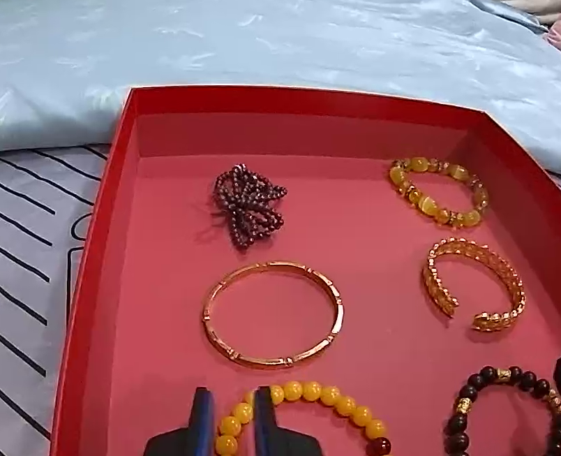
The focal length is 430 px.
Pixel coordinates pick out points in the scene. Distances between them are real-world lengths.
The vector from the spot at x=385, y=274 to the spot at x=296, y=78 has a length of 16.7 centimetres.
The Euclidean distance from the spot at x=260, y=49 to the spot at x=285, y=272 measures 22.5 centimetres.
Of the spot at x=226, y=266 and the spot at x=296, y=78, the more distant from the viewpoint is the spot at x=296, y=78.
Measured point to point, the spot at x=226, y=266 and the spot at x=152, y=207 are 5.8 centimetres apart.
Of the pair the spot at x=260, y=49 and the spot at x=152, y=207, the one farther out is the spot at x=260, y=49.
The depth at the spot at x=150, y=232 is 21.0 centimetres.
